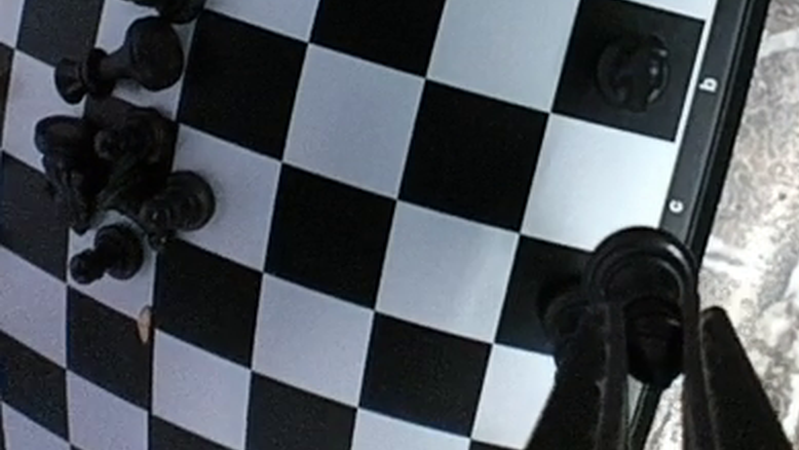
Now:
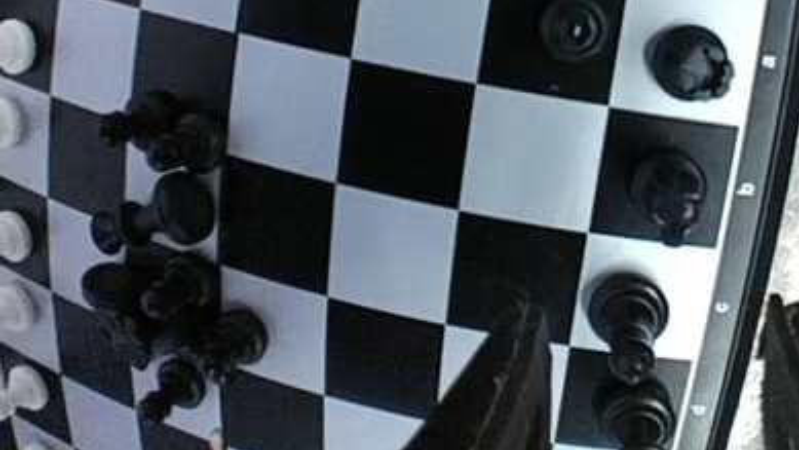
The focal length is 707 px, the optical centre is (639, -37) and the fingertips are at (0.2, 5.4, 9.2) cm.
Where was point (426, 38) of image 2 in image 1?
out of view
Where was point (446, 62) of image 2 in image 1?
out of view
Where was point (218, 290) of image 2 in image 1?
[172, 149]
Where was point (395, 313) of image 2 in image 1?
[348, 183]
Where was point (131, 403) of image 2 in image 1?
[62, 273]
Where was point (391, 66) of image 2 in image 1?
out of view
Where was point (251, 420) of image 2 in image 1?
[184, 298]
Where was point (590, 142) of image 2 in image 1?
[561, 21]
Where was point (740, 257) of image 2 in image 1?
[697, 156]
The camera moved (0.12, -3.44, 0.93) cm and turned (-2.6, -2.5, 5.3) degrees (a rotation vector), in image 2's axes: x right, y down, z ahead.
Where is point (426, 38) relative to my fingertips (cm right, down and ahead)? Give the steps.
In image 1: out of view, so can't triangulate
Depth by eye ≈ 16.1 cm
Right of the camera ≈ -5.0 cm
Down from the camera ≈ 1.8 cm
From the fingertips = (right, down, depth) - fingertips = (-5.0, 1.8, 16.1) - (0.2, 5.4, 9.2) = (-5.2, -3.6, 6.9) cm
If I closed now, would that point be between the fingertips? no
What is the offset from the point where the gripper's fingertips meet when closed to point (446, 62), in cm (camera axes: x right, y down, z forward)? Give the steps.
In image 1: out of view, so can't triangulate
Depth by eye ≈ 16.1 cm
Right of the camera = (x - centre x) · depth / focal length = (446 - 639) · 16.1 / 707 = -4.4 cm
Down from the camera = (y - centre y) · depth / focal length = (62 - (-37)) · 16.1 / 707 = 2.3 cm
From the fingertips = (right, down, depth) - fingertips = (-4.4, 2.3, 16.1) - (0.2, 5.4, 9.2) = (-4.6, -3.1, 6.9) cm
If I closed now, would that point be between the fingertips? no
